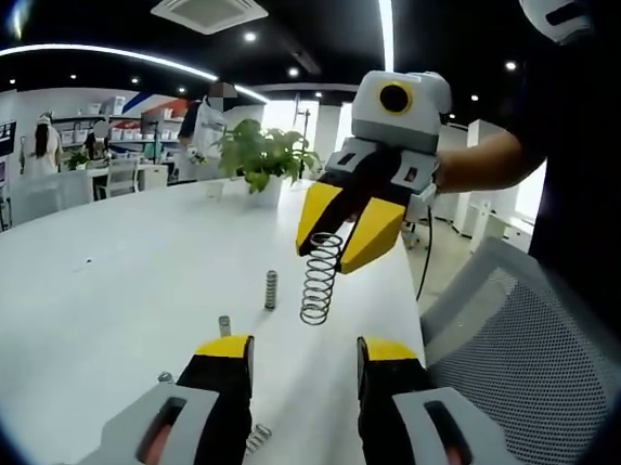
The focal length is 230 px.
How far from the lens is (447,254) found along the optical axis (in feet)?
9.727

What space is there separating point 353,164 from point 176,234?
500mm

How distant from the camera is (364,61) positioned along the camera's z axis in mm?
3179

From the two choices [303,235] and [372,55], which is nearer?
[303,235]

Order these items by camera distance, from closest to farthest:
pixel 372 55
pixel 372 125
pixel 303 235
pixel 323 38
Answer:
1. pixel 303 235
2. pixel 372 125
3. pixel 323 38
4. pixel 372 55

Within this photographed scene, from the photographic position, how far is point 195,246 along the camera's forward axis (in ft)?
1.493

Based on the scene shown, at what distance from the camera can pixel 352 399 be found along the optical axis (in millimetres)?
175

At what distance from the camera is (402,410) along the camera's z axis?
0.049m

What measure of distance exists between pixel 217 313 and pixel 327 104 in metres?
5.624

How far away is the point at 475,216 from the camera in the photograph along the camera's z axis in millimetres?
3654

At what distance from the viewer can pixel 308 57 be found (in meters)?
3.323

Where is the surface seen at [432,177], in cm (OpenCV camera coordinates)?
(9.4, -4.3, 15.5)

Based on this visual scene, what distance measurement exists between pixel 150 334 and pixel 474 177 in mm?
472

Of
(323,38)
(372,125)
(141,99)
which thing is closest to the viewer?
(372,125)

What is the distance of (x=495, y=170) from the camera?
0.255m

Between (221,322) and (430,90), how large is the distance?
0.269 metres

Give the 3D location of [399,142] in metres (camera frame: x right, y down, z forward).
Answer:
(0.074, -0.075, 0.171)

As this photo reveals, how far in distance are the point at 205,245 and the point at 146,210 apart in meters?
0.400

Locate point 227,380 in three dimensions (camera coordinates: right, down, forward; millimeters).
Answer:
(-30, 53, 65)

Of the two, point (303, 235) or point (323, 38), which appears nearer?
point (303, 235)

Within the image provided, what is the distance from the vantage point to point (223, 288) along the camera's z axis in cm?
32.9

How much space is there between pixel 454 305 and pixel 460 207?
16.239 feet
